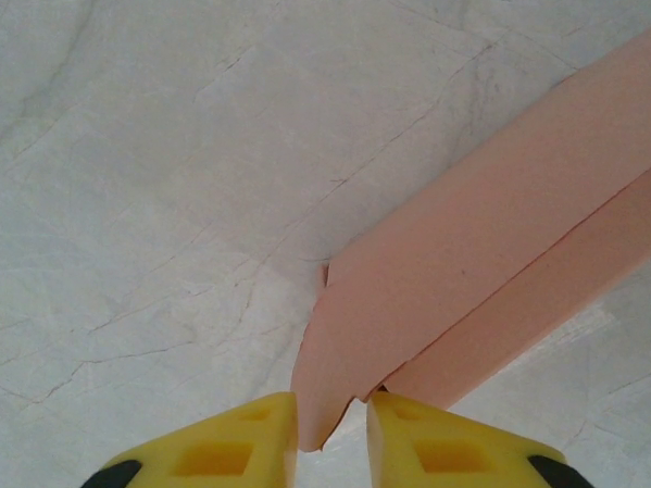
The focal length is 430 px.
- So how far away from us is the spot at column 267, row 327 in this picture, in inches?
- about 9 in
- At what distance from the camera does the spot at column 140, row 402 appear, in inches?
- about 9 in
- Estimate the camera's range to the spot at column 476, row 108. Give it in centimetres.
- about 21 cm
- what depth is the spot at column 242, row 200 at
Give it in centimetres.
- about 22 cm
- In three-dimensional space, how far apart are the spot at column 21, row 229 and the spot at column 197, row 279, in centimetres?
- about 10 cm
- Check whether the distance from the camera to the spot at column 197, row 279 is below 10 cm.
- no
